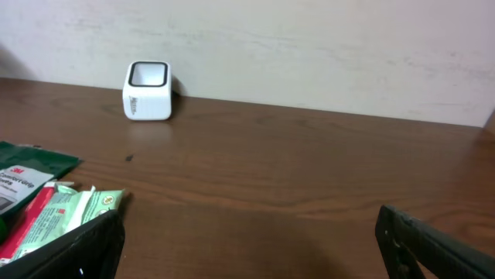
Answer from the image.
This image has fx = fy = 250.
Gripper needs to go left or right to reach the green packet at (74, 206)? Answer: Looks like left.
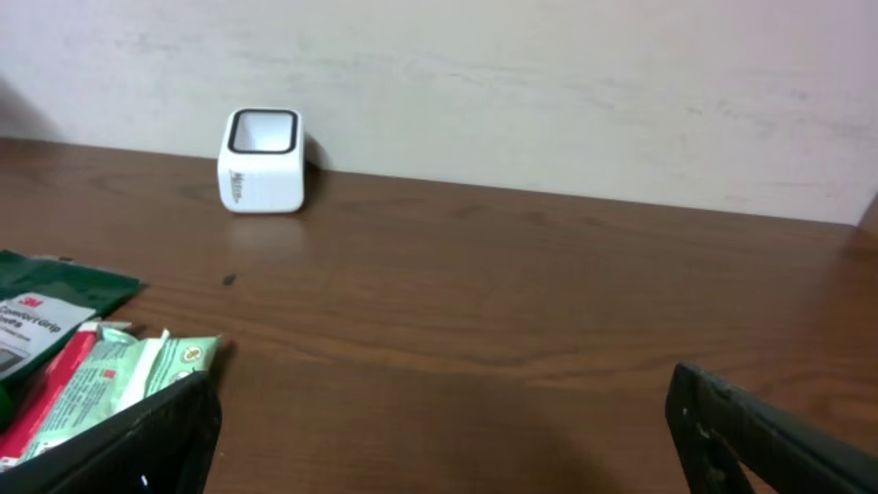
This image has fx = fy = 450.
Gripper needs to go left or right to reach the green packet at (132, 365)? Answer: Looks like left.
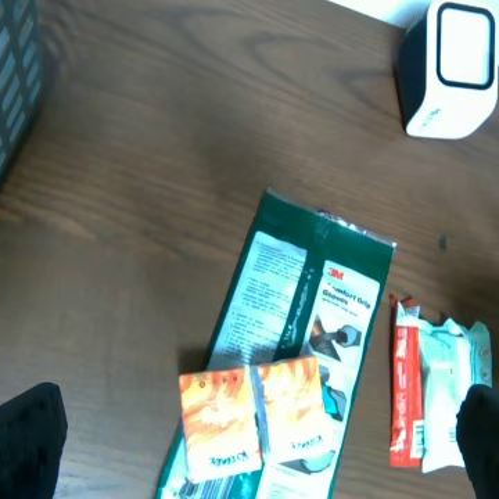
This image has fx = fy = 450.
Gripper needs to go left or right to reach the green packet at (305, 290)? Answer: Looks like right.
